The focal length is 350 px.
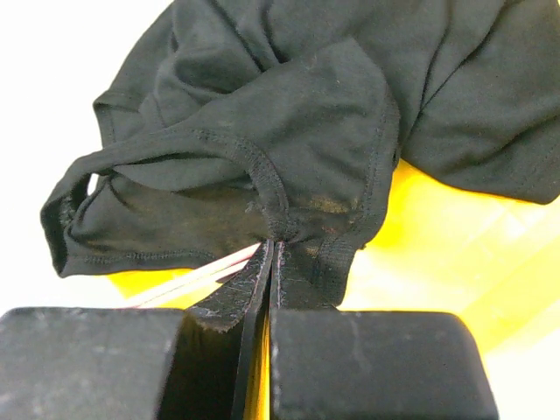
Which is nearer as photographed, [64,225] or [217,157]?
[217,157]

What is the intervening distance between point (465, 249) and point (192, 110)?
20.5cm

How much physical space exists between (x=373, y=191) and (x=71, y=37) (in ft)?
1.06

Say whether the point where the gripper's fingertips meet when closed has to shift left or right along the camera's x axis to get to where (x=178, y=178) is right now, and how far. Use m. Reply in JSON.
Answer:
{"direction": "left", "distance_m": 0.063}

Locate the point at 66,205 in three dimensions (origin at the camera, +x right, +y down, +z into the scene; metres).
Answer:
(-0.159, -0.002, 0.246)

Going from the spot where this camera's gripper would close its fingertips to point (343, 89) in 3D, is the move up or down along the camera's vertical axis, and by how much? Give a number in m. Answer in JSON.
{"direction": "up", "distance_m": 0.085}

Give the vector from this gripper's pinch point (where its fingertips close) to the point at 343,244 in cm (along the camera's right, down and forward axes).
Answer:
(3.5, 0.0, 3.0)

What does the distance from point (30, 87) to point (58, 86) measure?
0.04 m

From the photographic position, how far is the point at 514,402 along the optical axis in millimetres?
236

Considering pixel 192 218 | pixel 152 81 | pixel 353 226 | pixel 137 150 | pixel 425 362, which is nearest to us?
pixel 425 362

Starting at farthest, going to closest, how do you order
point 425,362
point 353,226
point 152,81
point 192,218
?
1. point 152,81
2. point 192,218
3. point 353,226
4. point 425,362

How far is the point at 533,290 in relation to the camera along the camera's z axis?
199mm

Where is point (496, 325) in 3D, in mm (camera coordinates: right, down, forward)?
(124, 69, 200)

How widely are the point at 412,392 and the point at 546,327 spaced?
199 mm

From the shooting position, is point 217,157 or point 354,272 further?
point 354,272

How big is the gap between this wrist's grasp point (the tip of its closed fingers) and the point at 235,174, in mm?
81

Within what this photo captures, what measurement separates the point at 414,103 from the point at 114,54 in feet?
0.88

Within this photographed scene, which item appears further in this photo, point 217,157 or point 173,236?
point 173,236

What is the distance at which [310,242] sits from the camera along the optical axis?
180mm

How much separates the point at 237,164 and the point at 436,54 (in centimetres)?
14.0

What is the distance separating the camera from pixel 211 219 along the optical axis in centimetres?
24.2

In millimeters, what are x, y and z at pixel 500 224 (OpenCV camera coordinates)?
(146, 11, 232)

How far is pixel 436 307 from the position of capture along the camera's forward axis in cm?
24.5

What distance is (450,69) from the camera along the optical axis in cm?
21.0

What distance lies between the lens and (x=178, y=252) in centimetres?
24.9

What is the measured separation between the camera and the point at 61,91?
32.8 cm

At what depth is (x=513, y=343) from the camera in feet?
0.60
